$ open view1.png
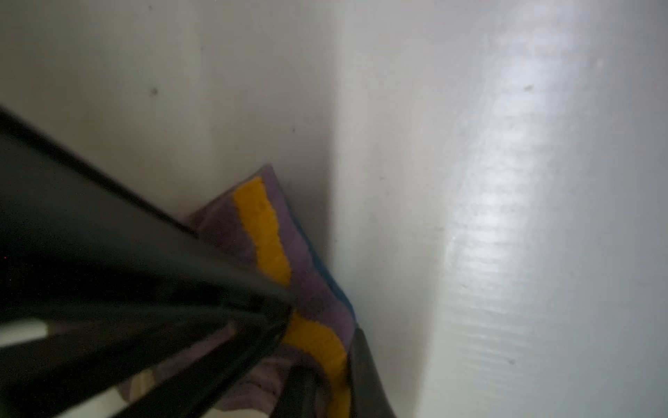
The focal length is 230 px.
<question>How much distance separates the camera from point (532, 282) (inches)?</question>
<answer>About 2.9 in.</answer>
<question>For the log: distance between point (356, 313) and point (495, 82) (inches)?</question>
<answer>About 3.4 in.</answer>
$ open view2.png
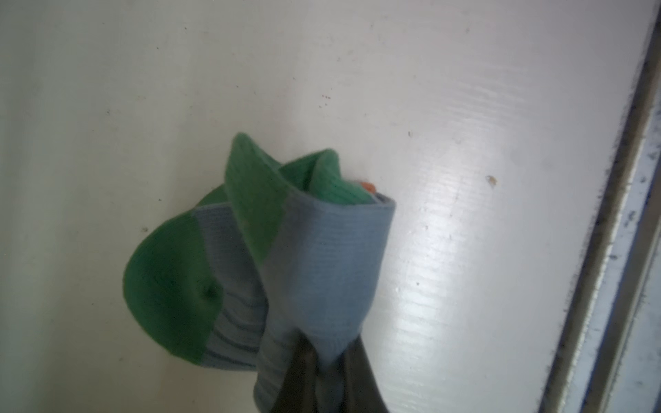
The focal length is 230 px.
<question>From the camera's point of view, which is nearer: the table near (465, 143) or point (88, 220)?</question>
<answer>The table near (465, 143).</answer>
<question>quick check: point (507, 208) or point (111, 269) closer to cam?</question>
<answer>Point (507, 208).</answer>
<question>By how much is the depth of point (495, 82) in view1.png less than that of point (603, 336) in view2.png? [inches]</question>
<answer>1.8 in.</answer>
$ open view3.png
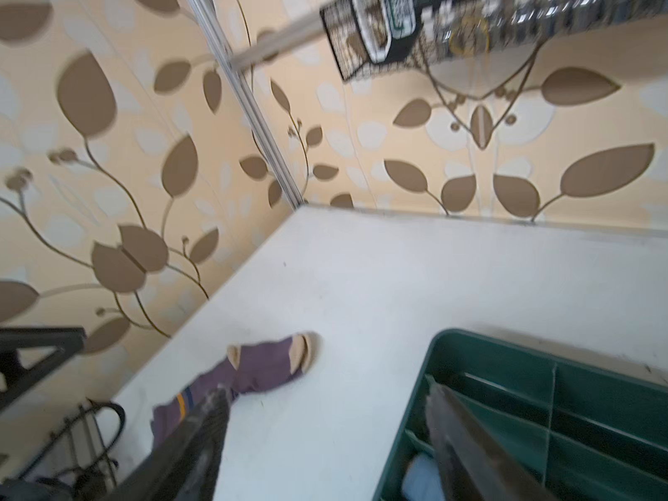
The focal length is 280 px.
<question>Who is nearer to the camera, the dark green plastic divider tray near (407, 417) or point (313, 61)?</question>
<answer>The dark green plastic divider tray near (407, 417).</answer>
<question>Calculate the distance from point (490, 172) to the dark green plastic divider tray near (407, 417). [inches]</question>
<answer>About 17.5 in.</answer>
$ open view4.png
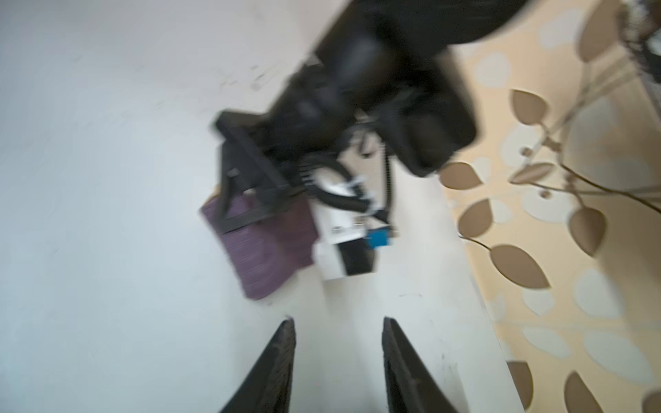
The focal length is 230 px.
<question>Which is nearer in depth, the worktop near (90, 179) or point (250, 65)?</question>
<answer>The worktop near (90, 179).</answer>
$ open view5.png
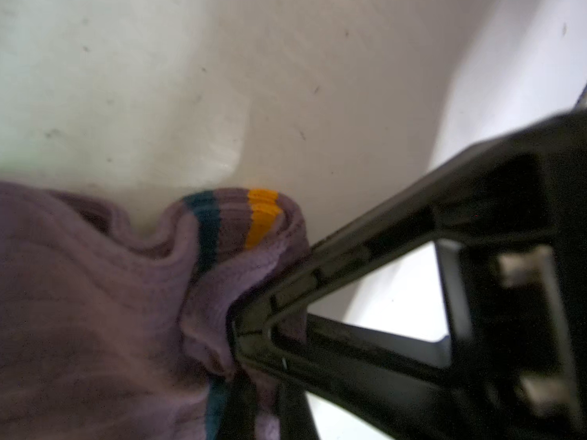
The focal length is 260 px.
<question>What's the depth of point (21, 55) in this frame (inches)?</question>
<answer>About 1.9 in.</answer>
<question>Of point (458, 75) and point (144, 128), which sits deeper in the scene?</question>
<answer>Point (458, 75).</answer>
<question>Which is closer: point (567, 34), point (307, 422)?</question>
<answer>Point (307, 422).</answer>
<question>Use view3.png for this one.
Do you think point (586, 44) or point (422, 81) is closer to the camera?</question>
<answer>Point (586, 44).</answer>
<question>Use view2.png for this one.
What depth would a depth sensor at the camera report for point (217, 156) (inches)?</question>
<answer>About 4.9 in.</answer>
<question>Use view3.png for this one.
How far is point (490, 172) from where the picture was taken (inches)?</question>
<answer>About 21.1 in.</answer>
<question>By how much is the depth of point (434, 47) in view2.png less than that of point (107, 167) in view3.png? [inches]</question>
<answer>18.8 in.</answer>
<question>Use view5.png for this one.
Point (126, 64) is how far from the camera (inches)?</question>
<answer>About 2.2 in.</answer>
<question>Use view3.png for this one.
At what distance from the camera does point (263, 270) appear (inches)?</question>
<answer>About 29.1 in.</answer>
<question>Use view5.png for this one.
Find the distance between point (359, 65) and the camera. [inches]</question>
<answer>About 3.5 in.</answer>
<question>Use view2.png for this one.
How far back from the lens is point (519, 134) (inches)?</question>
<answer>About 4.3 in.</answer>
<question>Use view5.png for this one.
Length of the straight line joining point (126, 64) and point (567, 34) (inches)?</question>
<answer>About 8.1 in.</answer>
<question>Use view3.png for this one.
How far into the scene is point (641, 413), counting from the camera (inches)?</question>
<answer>About 10.4 in.</answer>
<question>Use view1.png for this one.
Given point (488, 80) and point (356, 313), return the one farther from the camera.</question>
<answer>Point (356, 313).</answer>
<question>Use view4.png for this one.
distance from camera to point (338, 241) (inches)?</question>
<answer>About 7.0 in.</answer>
